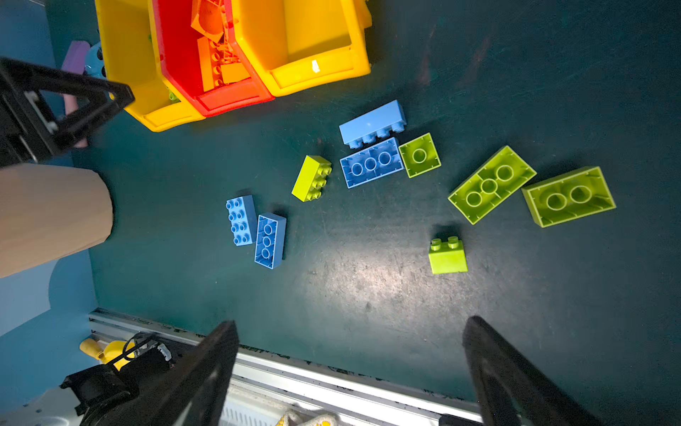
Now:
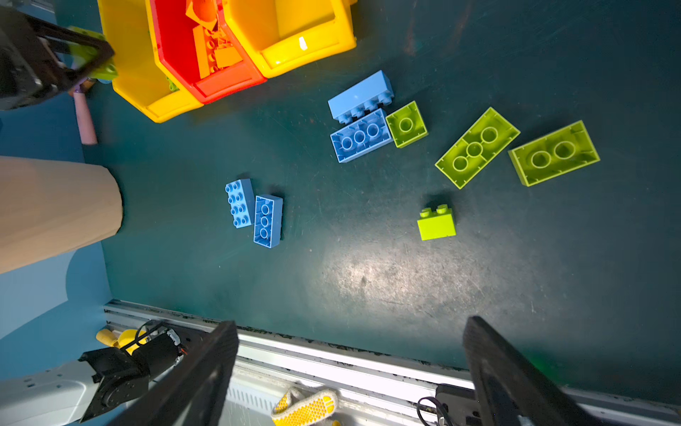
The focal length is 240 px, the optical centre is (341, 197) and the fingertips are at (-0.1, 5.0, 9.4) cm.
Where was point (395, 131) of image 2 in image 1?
[407, 161]
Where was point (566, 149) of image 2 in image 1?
[582, 193]
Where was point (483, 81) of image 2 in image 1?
[498, 116]
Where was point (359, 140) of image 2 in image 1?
[370, 167]
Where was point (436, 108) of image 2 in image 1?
[449, 139]
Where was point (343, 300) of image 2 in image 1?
[346, 325]
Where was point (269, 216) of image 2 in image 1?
[272, 236]
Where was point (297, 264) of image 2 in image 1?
[298, 285]
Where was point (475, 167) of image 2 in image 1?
[489, 203]
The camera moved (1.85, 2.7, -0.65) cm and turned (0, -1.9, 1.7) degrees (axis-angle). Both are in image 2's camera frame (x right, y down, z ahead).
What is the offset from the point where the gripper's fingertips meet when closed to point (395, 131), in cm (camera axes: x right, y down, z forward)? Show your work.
Same point in image 1: (407, 161)
Lens distortion: small, but non-square pixels can throw off triangulation
Estimated depth ≈ 24.7 cm
Right of the camera ≈ 5.5 cm
Down from the camera ≈ -6.3 cm
Offset = (right, down, depth) - fingertips = (5.5, -6.3, 24.7) - (-0.1, 5.0, 9.4) = (5.6, -11.3, 15.3) cm
Between the fingers? no
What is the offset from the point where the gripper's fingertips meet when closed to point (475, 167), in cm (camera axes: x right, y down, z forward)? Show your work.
Same point in image 1: (489, 203)
Lens distortion: small, but non-square pixels can throw off triangulation
Estimated depth ≈ 21.8 cm
Right of the camera ≈ 12.2 cm
Down from the camera ≈ -2.5 cm
Offset = (right, down, depth) - fingertips = (12.2, -2.5, 21.8) - (-0.1, 5.0, 9.4) = (12.3, -7.5, 12.4) cm
Between the fingers? no
